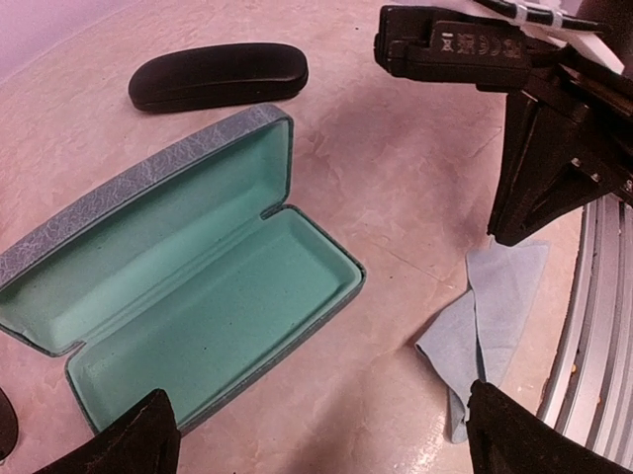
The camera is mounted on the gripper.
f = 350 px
How far does the arm still need to advance before the fingertips are even with the case at column 179, row 280?
1: 3.4 inches
2: 7.2 inches
3: 1.6 inches
1: 3.4 inches
Where does the case at column 179, row 280 sit laterally compared with the fingertips?
1: 2.9 inches right
2: 2.9 inches left
2: 2.9 inches left
